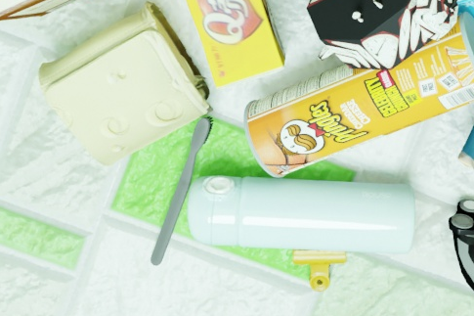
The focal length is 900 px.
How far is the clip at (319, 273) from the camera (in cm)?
86.9
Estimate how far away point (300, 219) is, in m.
0.802
